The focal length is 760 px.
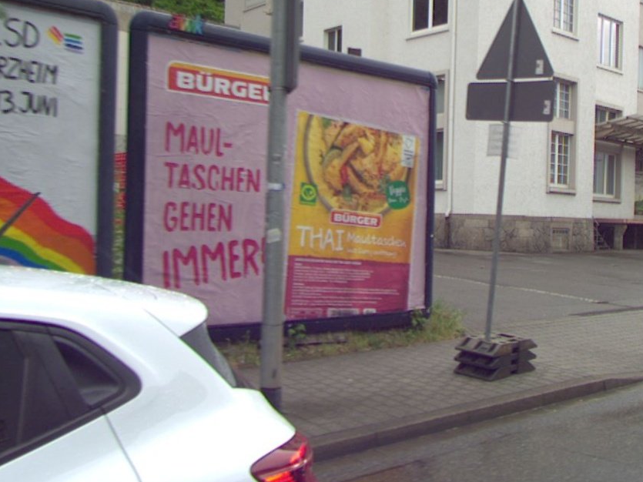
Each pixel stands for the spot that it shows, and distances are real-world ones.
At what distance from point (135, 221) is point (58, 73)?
1.31 metres

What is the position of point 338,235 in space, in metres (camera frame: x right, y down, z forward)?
(0.19, -0.06, 8.15)

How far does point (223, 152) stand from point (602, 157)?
2906 cm

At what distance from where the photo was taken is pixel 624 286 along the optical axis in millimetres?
15357

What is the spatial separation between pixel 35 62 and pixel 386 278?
4254 mm

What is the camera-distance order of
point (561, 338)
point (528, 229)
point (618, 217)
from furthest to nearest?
point (618, 217) → point (528, 229) → point (561, 338)

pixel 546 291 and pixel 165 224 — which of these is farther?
pixel 546 291

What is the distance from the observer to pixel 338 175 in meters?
8.13

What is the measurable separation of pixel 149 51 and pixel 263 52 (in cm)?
116

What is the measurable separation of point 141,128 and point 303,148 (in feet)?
5.89

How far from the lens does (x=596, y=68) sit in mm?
27831

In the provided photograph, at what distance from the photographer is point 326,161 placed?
8.02m

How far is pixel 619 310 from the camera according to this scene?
39.2 ft

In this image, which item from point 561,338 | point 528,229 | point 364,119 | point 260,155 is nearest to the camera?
point 260,155

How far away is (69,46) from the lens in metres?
6.31

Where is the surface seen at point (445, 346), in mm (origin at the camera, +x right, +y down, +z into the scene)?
(1354, 1099, 8261)

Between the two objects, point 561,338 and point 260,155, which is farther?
point 561,338

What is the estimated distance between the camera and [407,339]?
28.0 ft

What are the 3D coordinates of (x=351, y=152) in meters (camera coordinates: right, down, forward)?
(0.34, -0.91, 8.19)

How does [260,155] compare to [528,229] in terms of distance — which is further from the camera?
[528,229]

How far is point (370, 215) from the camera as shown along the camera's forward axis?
8.44 m

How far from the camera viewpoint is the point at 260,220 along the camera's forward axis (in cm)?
754

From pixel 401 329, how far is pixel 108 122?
4046 millimetres
